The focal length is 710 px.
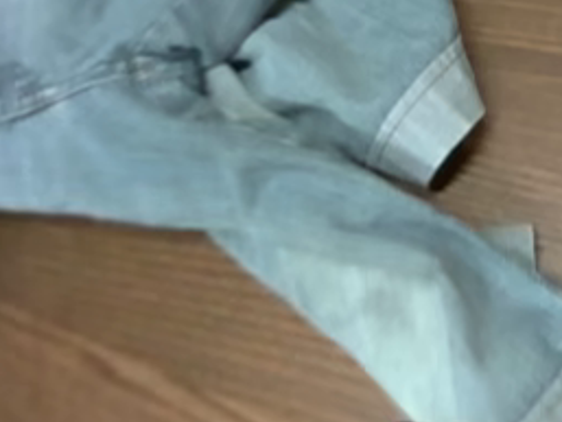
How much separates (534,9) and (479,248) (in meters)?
0.13

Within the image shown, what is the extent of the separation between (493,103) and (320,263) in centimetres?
11.9

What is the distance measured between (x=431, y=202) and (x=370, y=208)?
0.04 meters

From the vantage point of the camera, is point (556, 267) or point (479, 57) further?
point (479, 57)

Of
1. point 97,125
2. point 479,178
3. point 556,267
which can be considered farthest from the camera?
point 97,125

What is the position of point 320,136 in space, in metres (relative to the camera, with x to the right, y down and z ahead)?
(0.022, -0.039, 0.372)

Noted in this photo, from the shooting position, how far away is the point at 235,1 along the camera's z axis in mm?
391

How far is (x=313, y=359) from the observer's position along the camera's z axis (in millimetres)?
366

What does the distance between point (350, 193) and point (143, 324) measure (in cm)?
14.8

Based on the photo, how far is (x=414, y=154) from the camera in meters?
0.34

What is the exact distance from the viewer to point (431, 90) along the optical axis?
344mm

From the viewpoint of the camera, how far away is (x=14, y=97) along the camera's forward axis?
1.448 ft

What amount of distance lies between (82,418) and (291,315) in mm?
135

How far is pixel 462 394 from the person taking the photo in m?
0.32

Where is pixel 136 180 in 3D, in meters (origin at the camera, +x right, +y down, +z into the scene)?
(-0.073, -0.016, 0.400)

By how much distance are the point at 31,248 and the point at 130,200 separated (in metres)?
0.09

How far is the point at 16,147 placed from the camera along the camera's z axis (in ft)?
1.44

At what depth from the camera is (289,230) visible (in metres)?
0.36

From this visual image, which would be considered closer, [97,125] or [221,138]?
[221,138]

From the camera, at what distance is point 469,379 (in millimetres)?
313

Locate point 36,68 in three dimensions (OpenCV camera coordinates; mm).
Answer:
(-136, -82, 443)

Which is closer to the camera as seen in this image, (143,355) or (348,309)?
(348,309)

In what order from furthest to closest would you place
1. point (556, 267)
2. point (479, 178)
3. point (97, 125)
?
point (97, 125) > point (479, 178) > point (556, 267)
